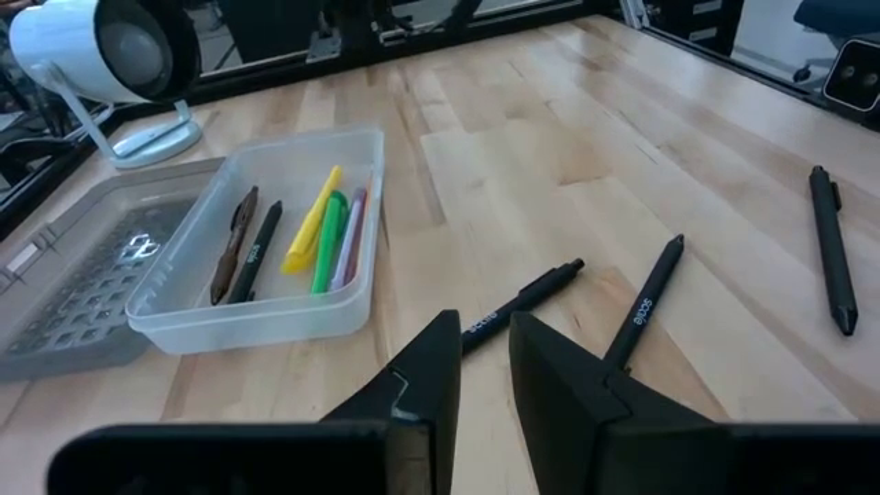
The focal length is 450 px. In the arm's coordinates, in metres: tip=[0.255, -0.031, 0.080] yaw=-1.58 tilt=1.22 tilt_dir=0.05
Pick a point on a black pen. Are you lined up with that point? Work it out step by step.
Black pen: at (827, 193)
Spot straight below the gripper: below the image
Gap right in the image ≈ 0.218 m
Gap up in the image ≈ 0.168 m
Image right, in the arm's axes = (cos(yaw), sin(yaw)) = (cos(-1.58), sin(-1.58)) = (-0.009, -1.000)
Image up, in the arm's axes = (-sin(yaw), cos(yaw)) = (1.000, -0.009)
Move = gap right · image right + gap up · image up = 0.218 · (-0.009, -1.000) + 0.168 · (1.000, -0.009) = (0.166, -0.220) m
Goal = tip + move = (0.255, -0.031) + (0.166, -0.220) = (0.421, -0.251) m
Length of the move = √(0.166² + (-0.220)²) = 0.276 m
Lined up (within 0.02 m)? 0.276 ≥ 0.02, so no
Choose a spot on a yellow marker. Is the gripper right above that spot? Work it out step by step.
Yellow marker: at (300, 255)
Spot straight below the gripper: below the image
Gap right in the image ≈ -0.125 m
Gap up in the image ≈ 0.158 m
Image right, in the arm's axes = (cos(yaw), sin(yaw)) = (cos(-1.58), sin(-1.58)) = (-0.009, -1.000)
Image up, in the arm's axes = (-sin(yaw), cos(yaw)) = (1.000, -0.009)
Move = gap right · image right + gap up · image up = -0.125 · (-0.009, -1.000) + 0.158 · (1.000, -0.009) = (0.159, 0.124) m
Goal = tip + move = (0.255, -0.031) + (0.159, 0.124) = (0.414, 0.093) m
Length of the move = √(0.159² + 0.124²) = 0.202 m
Lined up (within 0.02 m)? 0.202 ≥ 0.02, so no
